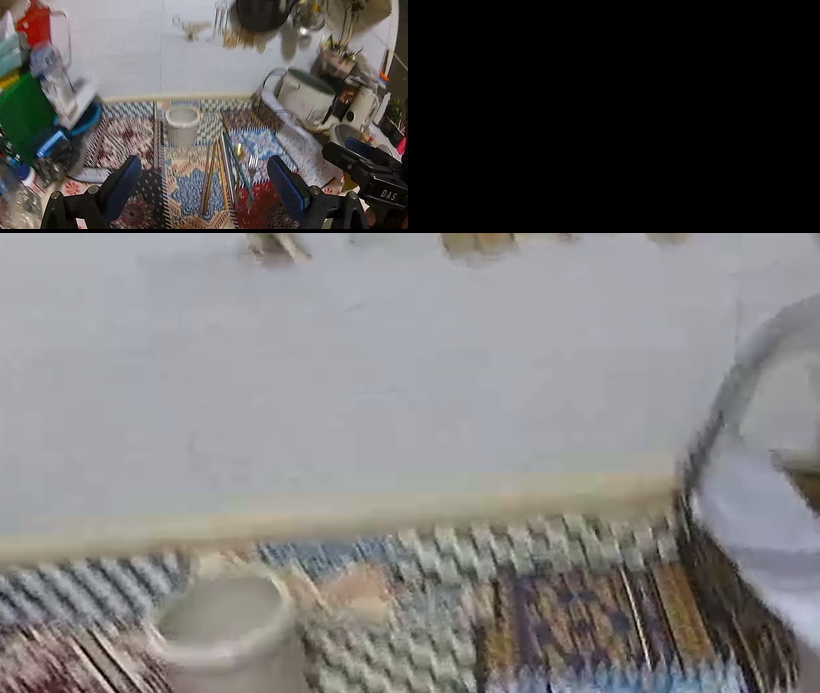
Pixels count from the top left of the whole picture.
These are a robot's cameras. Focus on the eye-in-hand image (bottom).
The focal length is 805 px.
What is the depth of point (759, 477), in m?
0.500
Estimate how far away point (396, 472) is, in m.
0.632
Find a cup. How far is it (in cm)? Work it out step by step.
Position in the image: (233, 657)
Edge pixels: (167, 681), (305, 647)
Size in the image = √((305 − 167)² + (681 − 647)²) = 142 px
Actual size ≈ 8.4 cm
Depth = focal length × actual size / size in the image = 805 × 8.4 / 142 = 47.6 cm
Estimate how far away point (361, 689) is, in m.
0.521
